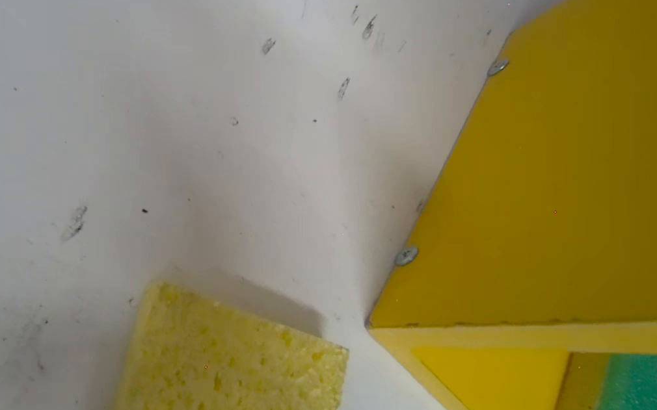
Q1. Taking depth into account, what's the distance between the surface at (533, 49) and the surface at (26, 380)?
A: 39.6cm B: 26.9cm
A1. B

Q2. The surface at (26, 380) — depth?
A: 1.0cm B: 10.6cm C: 4.8cm D: 2.2cm
A2. B

Q3. Which is nearer to us in this shot, the surface at (517, 214) or the surface at (8, 271)?
A: the surface at (517, 214) B: the surface at (8, 271)
A3. B

Q4. Which is at a greater distance from the camera, the surface at (371, 76) or the surface at (533, 49)?
A: the surface at (533, 49) B: the surface at (371, 76)
A4. A

Q5. Depth reading at the surface at (474, 285)?
A: 29.5cm B: 16.6cm C: 5.2cm D: 9.3cm
A5. B

Q6. Can you measure the surface at (8, 271) to the surface at (328, 334)?
A: 19.8cm B: 11.8cm C: 4.2cm D: 7.1cm
A6. B

Q7. Where along the depth axis is the surface at (328, 334), counting from the camera?
A: 31.6cm B: 9.9cm C: 17.7cm
A7. C

